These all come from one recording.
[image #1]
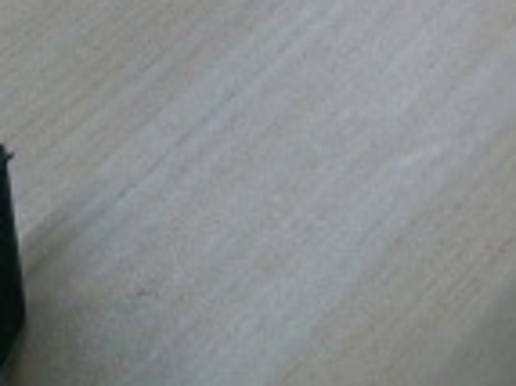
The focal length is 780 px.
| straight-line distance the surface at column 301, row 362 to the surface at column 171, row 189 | 3cm |
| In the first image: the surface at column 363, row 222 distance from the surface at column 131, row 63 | 4cm |
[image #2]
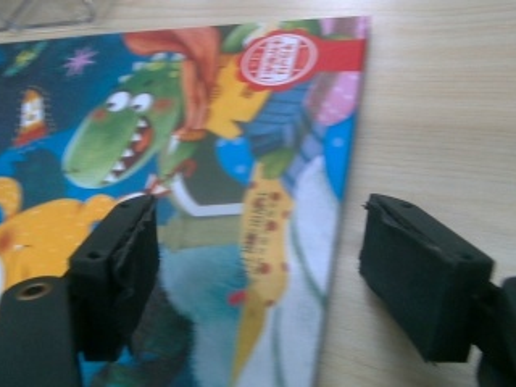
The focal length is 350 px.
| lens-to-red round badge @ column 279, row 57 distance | 17cm |
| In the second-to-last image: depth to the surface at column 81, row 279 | 11cm |
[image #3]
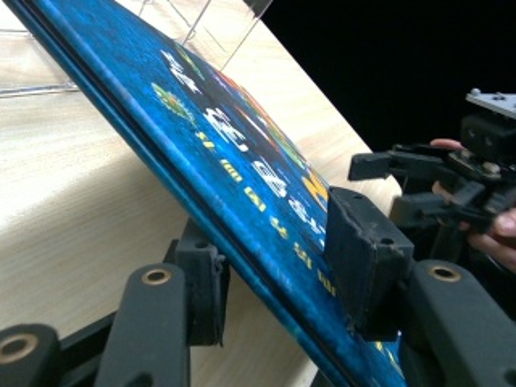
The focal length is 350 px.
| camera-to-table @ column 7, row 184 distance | 16cm |
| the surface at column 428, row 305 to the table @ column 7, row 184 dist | 18cm |
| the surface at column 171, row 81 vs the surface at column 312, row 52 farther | The surface at column 312, row 52 |
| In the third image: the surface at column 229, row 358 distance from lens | 18cm |
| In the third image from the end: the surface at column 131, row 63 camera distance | 12cm |
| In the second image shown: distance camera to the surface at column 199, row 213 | 14cm |
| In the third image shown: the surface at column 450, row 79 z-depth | 74cm |
